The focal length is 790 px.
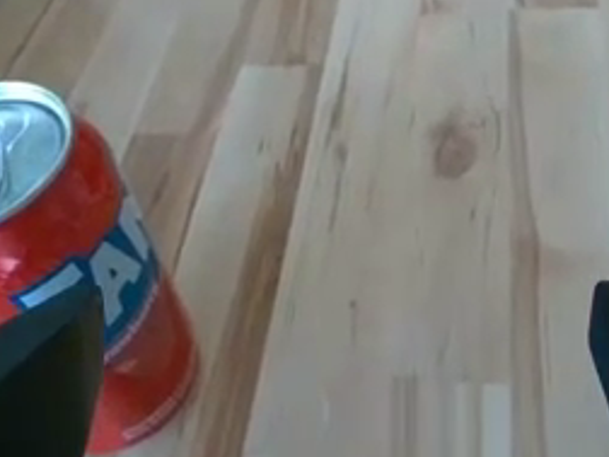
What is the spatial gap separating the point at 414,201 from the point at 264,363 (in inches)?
3.69

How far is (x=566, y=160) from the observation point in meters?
0.33

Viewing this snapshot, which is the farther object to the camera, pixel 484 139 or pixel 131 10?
pixel 131 10

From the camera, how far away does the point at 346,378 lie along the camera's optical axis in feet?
0.93

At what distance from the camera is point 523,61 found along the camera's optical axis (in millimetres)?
374

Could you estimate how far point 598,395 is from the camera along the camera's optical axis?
0.27 metres

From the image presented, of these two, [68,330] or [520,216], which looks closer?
[68,330]

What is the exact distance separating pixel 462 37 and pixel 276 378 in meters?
0.20

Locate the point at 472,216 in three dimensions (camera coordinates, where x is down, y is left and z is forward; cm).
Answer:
(-0.5, -6.8, 32.0)

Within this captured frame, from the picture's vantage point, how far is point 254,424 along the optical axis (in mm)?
277

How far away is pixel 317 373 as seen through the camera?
0.29 metres

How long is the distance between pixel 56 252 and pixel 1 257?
0.01 meters

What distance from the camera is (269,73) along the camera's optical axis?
1.295ft

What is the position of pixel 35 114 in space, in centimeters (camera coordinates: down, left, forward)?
(-3.1, 7.2, 20.7)

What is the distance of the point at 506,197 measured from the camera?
1.063 feet

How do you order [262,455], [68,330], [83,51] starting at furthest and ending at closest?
[83,51] → [262,455] → [68,330]

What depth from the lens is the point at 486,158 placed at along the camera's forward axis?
1.112 ft

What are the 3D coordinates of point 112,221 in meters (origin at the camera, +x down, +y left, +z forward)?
(-0.002, 0.052, 0.211)

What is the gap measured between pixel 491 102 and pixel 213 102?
134 millimetres

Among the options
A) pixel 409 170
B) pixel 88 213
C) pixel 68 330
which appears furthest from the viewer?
pixel 409 170

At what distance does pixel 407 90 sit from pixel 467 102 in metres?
0.03

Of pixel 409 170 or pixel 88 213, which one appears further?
pixel 409 170

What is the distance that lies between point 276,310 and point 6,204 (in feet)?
0.45
